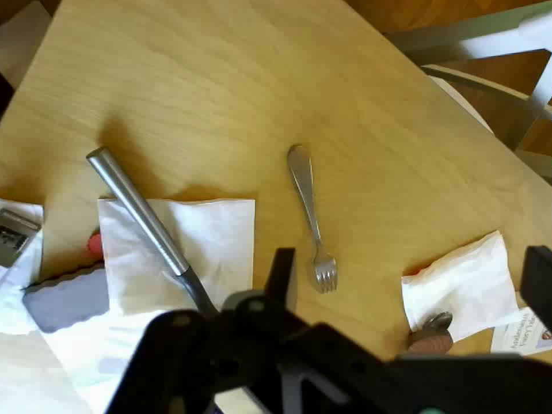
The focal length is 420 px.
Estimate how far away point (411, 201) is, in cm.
54.7
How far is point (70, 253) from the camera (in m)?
0.457
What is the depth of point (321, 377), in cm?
8.4
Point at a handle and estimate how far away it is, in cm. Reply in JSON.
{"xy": [297, 156], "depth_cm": 47.3}
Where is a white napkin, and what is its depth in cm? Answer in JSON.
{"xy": [464, 286], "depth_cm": 62.1}
